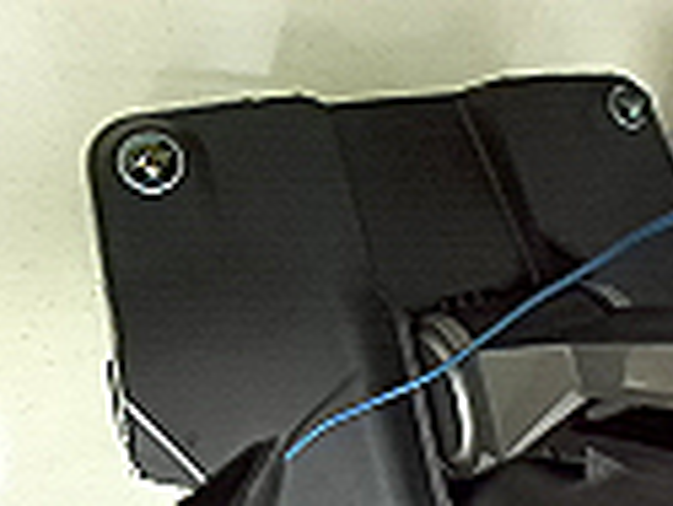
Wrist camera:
Query: How far does pixel 605,454 sit from pixel 444,320 in meters? Return JSON.
Result: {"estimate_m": 0.137}
Query: How far does pixel 201,266 sit from pixel 498,223 in meters? Return JSON.
Result: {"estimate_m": 0.308}
Query: How far does pixel 487,320 sit from pixel 503,196 in meters? Return JSON.
Result: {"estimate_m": 0.207}
Query: I need to know which is nearer the camera, pixel 201,266 or pixel 503,196. Return JSON.
Result: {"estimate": "pixel 201,266"}
Query: Depth of pixel 487,320 from the viewer in meters? Return JSON.
Result: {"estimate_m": 0.368}
Query: For pixel 498,223 and pixel 444,320, which is farther from the camera? Return JSON.
Result: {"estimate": "pixel 498,223"}
